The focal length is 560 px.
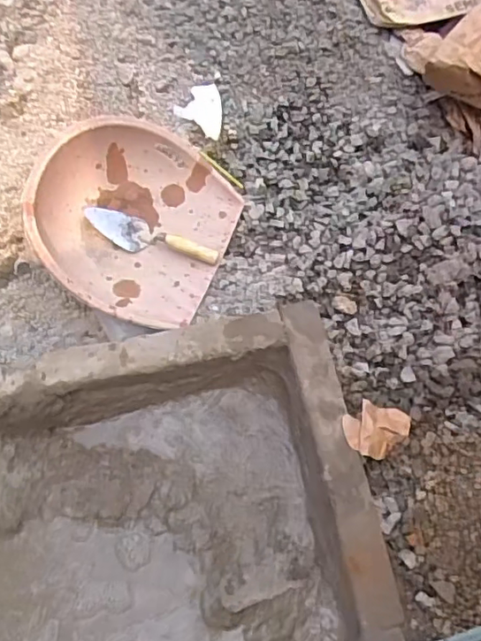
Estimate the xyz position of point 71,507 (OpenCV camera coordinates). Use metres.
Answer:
(-0.329, 0.362, 1.071)

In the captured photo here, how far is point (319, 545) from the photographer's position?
109.4 cm

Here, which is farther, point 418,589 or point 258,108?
point 258,108

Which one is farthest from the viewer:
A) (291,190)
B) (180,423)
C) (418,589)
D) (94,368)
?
(291,190)

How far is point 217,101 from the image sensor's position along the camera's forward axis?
1442mm

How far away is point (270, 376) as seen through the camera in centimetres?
122.5

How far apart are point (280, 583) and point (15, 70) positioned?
4.666ft

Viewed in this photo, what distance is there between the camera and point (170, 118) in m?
1.45

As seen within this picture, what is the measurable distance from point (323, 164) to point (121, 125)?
18.83 inches

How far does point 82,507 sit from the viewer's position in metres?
1.07

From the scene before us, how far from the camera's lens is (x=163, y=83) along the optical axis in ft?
4.83

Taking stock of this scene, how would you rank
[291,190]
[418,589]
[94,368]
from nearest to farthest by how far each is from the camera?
[418,589] → [94,368] → [291,190]

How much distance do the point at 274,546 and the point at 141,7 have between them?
1472mm

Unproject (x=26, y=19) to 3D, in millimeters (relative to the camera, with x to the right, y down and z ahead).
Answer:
(-605, -851, 1580)

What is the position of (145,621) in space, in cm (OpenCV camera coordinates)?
(-17.4, 55.1, 100.8)

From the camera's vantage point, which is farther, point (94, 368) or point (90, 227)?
point (90, 227)

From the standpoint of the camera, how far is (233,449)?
3.945 ft

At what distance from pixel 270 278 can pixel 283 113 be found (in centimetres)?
45.2

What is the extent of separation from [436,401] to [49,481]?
2.613ft

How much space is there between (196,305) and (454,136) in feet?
2.33

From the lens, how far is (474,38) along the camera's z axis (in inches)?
42.94

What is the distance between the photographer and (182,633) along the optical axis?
1004mm

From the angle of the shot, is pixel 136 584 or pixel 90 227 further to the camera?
pixel 90 227
